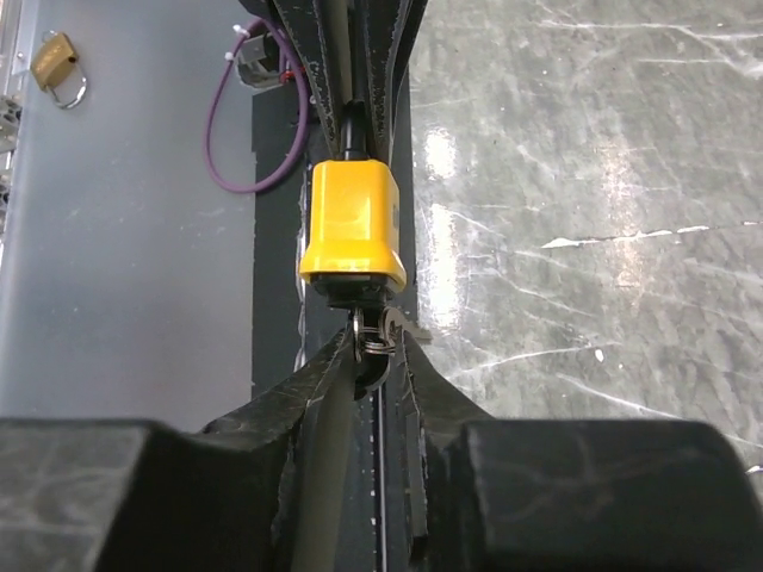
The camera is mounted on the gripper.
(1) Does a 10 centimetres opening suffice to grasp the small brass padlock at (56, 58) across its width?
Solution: Yep.
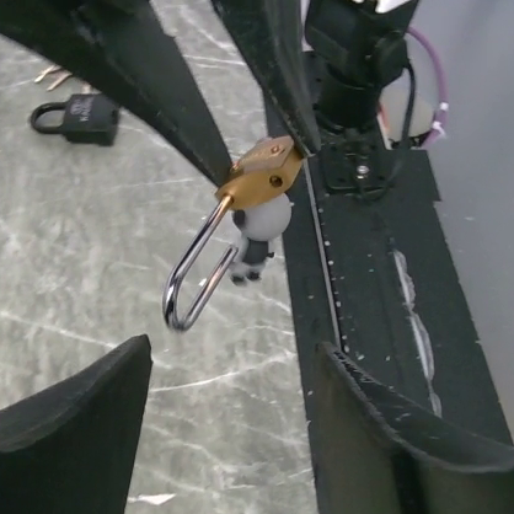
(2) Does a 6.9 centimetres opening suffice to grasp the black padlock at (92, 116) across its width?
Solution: Yep.
